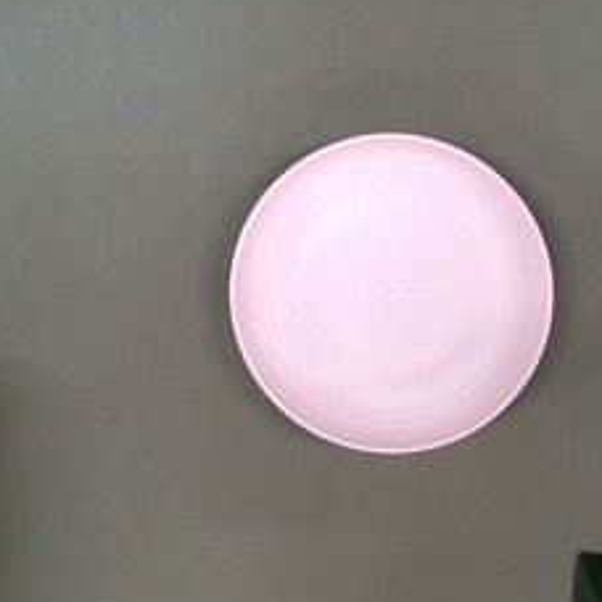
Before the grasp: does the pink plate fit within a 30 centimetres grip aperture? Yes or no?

Yes

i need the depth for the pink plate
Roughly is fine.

About 65 centimetres

